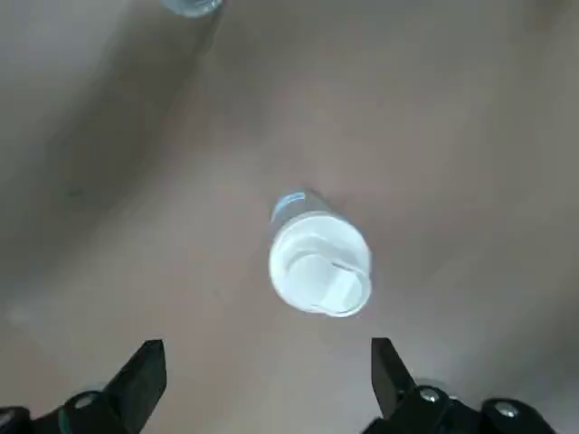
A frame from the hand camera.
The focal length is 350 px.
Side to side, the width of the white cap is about 2.3 in.
